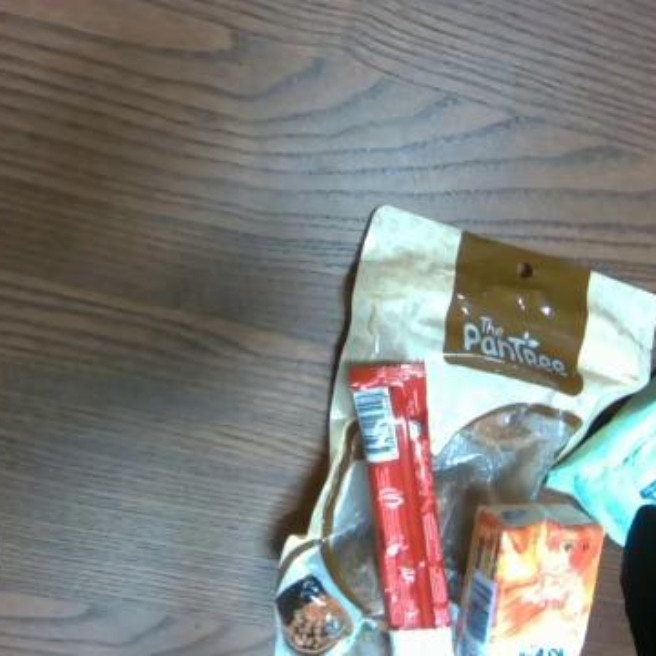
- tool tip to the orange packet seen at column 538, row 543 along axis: 113 millimetres
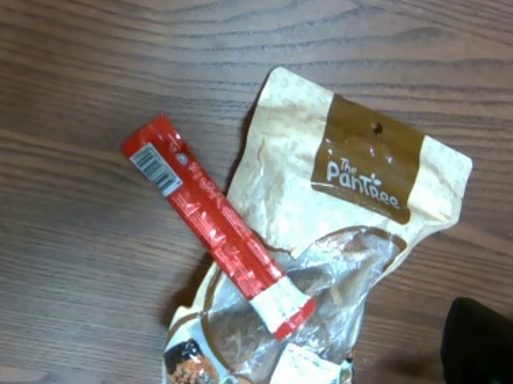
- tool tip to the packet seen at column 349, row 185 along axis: 159 millimetres
